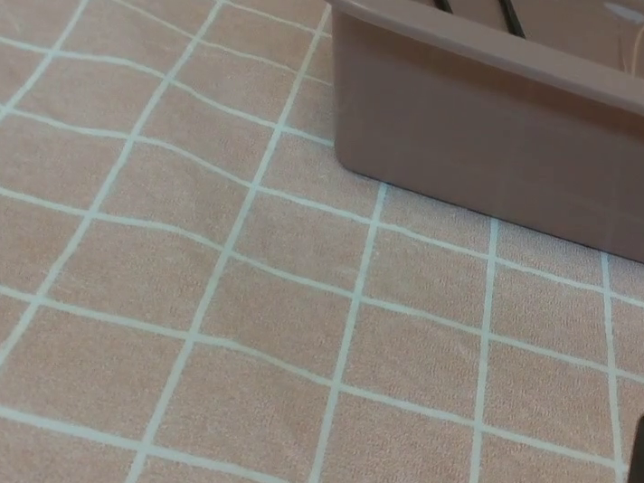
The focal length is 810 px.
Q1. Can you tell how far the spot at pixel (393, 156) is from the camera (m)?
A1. about 0.309 m

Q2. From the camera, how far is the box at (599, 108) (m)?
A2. about 0.262 m

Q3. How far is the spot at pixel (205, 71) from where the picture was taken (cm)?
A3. about 34.9 cm

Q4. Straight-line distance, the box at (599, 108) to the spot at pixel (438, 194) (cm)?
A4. about 7.8 cm

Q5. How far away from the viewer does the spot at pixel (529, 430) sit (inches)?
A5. about 10.1 in

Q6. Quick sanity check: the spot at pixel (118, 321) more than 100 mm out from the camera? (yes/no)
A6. yes

